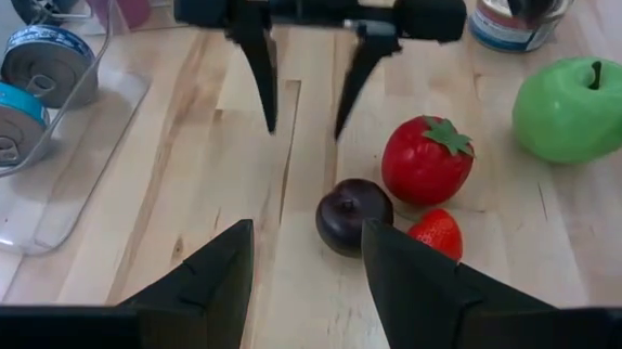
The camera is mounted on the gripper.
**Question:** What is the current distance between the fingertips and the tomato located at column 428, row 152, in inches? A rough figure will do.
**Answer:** 7 in.

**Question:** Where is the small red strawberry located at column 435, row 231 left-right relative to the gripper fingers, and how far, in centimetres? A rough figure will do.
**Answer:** Should be 10 cm right.

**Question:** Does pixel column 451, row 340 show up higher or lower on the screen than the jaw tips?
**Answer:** In the image, pixel column 451, row 340 appears lower than the jaw tips.

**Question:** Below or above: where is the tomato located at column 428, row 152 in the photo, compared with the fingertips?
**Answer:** In the photo, the tomato located at column 428, row 152 is above the fingertips.

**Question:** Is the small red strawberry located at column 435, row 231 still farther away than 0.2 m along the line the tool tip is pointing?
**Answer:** No

